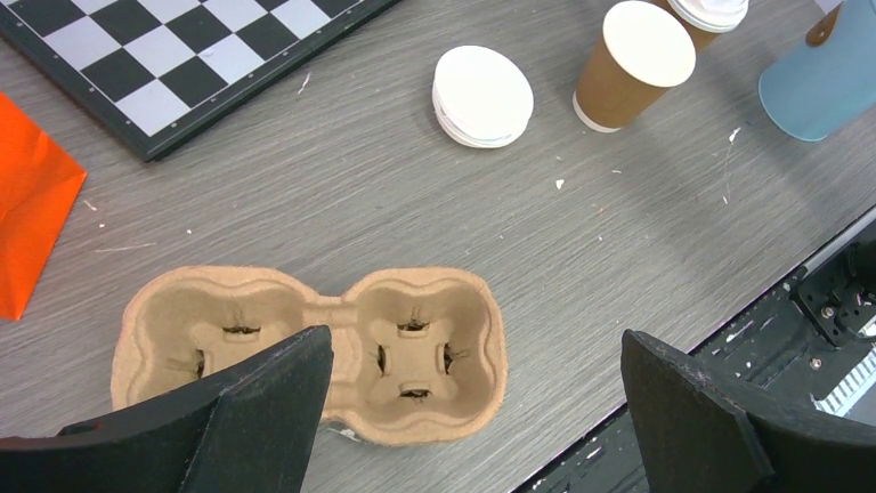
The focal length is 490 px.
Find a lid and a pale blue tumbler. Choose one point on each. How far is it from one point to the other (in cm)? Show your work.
Lid: pixel (485, 96), depth ≈ 43.0 cm
Pale blue tumbler: pixel (875, 45), depth ≈ 45.9 cm
Offset in the image plane ≈ 37.3 cm
Depth offset = 45.9 - 43.0 = 2.9 cm
Straight-line distance = sqrt(offset in the image plane^2 + depth offset^2) = sqrt(37.3^2 + 2.9^2) = 37.4 cm
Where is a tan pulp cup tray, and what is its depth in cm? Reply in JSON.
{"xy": [418, 382], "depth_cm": 32.9}
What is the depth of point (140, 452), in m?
0.066
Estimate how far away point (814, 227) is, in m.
0.529
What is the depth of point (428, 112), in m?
0.446
